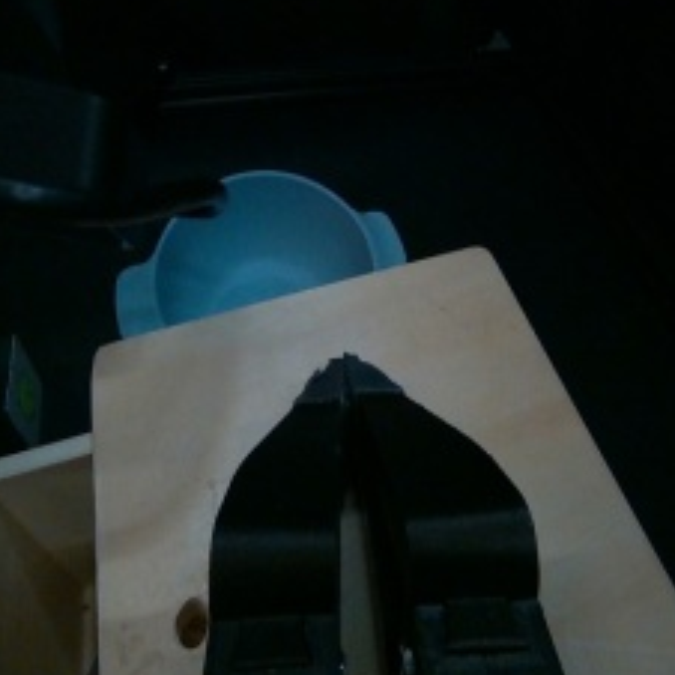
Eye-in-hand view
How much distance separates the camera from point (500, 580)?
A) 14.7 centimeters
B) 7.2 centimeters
B)
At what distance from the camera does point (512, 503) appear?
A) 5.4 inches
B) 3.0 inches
B)
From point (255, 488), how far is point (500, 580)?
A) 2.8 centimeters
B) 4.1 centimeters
B)
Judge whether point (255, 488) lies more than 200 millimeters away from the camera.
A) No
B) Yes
A)
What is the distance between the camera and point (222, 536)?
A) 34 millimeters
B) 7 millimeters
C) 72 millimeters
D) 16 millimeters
C)
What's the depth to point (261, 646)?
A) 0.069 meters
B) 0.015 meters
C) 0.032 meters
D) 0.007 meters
A)
